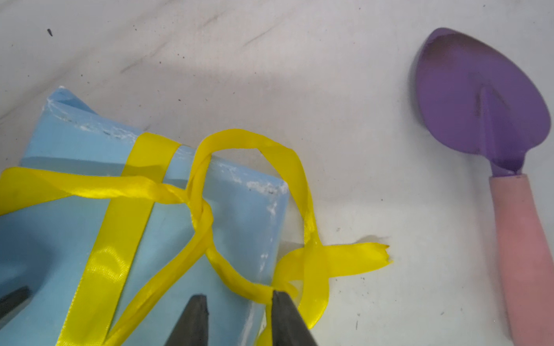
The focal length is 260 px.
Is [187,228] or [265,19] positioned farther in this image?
[265,19]

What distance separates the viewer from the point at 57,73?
19.3 centimetres

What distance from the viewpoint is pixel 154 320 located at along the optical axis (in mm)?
108

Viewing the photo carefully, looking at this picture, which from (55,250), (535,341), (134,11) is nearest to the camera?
(55,250)

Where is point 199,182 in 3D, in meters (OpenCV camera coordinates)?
(-0.034, 0.004, 0.112)

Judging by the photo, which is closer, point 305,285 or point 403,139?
point 305,285

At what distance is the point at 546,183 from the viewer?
8.56 inches

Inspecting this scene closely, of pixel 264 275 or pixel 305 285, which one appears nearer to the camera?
pixel 264 275

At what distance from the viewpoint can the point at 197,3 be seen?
21.2cm

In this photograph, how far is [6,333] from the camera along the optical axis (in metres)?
0.098

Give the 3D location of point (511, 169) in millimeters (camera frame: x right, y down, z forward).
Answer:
(140, -3, 185)

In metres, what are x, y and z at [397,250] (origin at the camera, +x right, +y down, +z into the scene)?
(0.080, 0.050, 0.202)

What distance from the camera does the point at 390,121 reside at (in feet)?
0.700

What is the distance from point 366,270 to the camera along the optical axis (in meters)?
0.197

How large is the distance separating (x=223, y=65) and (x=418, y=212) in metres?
0.178

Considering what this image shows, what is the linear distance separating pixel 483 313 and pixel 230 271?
18.3cm

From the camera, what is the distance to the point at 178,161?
115 millimetres

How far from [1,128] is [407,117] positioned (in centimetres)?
32.4

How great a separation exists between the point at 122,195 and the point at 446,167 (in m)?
0.215

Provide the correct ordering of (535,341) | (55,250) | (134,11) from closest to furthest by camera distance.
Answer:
(55,250) < (535,341) < (134,11)

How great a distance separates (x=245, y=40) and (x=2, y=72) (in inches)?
8.29

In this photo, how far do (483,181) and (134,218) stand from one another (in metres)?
0.231

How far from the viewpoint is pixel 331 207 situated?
0.201 m
